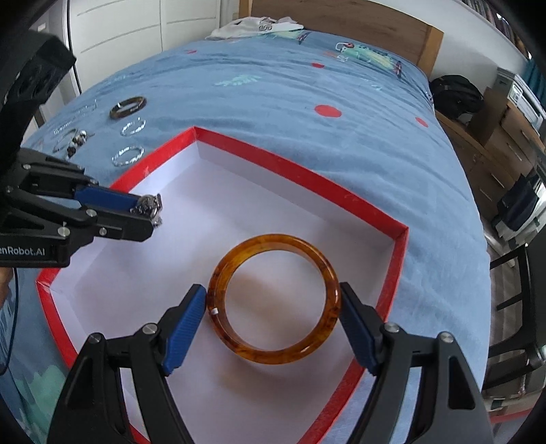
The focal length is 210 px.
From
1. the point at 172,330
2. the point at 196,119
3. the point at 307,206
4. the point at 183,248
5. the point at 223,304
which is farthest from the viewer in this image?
the point at 196,119

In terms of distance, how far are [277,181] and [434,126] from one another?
0.570 meters

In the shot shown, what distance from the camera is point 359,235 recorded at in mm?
149

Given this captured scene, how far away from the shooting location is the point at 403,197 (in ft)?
0.595

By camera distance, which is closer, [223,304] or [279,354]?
[279,354]

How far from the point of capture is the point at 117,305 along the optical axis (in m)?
0.112

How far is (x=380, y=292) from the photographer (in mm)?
123

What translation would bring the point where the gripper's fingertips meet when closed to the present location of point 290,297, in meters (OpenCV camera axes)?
(0.012, 0.006, -0.002)

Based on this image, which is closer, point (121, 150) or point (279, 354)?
point (279, 354)

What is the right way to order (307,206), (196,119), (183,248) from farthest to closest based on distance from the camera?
(196,119)
(307,206)
(183,248)

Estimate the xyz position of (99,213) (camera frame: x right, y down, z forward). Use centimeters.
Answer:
(-9.8, -0.9, 9.1)

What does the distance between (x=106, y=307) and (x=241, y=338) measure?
10.3 cm

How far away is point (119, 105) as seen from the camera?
0.266 metres

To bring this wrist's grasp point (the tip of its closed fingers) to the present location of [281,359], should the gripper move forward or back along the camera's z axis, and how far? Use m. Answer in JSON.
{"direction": "back", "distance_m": 0.040}

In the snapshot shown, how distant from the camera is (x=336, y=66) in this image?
0.529 meters

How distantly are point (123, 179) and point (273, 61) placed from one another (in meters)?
0.560

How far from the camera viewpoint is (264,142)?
0.692 ft

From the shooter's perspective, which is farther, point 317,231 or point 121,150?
point 121,150

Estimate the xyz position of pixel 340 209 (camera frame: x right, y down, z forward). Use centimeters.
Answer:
(5.2, -1.5, 14.8)

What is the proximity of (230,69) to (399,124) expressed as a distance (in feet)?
1.310

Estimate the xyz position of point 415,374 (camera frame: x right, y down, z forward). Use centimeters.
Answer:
(10.2, 10.1, 9.3)

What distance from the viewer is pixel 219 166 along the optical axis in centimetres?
19.1

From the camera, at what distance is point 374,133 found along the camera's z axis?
0.259m

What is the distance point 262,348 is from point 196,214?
11.0cm

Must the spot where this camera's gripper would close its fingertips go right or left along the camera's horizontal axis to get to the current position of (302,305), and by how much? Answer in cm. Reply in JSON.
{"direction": "right", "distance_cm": 2.0}

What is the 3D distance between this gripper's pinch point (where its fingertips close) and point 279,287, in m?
0.006

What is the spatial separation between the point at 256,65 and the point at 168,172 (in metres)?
0.461
